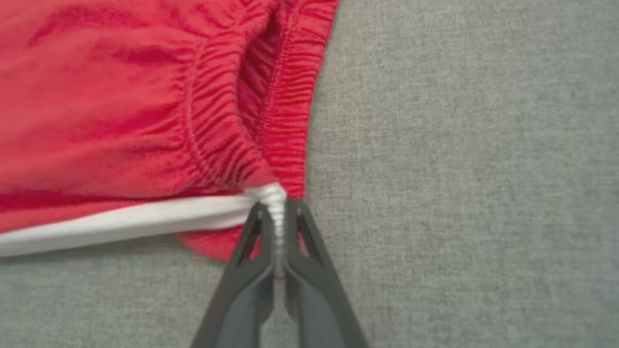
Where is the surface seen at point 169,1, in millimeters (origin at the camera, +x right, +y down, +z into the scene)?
(-60, -75, 157)

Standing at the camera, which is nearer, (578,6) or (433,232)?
(433,232)

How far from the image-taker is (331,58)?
0.146 meters

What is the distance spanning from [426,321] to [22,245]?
5.55 inches

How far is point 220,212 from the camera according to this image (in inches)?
4.56

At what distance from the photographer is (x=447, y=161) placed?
0.121 m

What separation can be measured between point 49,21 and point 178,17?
0.070m

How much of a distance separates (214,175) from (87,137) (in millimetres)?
60

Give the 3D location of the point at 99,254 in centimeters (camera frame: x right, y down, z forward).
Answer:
(-7.4, 2.9, 12.6)

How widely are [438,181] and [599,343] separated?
0.055 m

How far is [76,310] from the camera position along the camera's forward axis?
0.391 feet

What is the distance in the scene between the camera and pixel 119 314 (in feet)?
0.383

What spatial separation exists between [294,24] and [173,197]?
8.3cm

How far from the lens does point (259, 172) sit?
114mm

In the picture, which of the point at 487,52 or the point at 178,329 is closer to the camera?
the point at 178,329

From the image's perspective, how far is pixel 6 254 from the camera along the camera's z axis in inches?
5.14

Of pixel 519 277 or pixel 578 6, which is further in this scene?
pixel 578 6

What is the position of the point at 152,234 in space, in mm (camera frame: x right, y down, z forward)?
(-53, 21, 123)

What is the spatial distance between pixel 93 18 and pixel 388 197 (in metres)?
0.154

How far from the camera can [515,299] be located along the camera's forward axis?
10.3 cm

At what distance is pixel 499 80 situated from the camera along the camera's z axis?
0.133m
